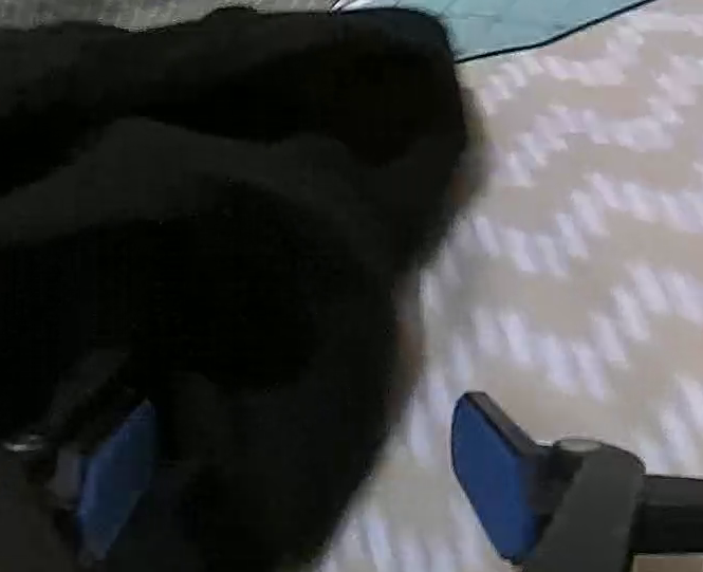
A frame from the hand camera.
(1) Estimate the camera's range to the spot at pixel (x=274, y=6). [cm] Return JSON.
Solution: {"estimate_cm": 36.7}
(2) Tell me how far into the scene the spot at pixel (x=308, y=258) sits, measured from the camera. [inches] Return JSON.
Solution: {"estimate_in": 5.9}
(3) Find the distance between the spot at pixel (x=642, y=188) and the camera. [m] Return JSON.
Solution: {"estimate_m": 0.190}
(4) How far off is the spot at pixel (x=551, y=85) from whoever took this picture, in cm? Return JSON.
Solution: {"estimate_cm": 23.1}
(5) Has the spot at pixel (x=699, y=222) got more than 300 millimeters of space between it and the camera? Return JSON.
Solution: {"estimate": false}
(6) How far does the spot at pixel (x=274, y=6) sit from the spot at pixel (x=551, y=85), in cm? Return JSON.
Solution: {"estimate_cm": 18.2}
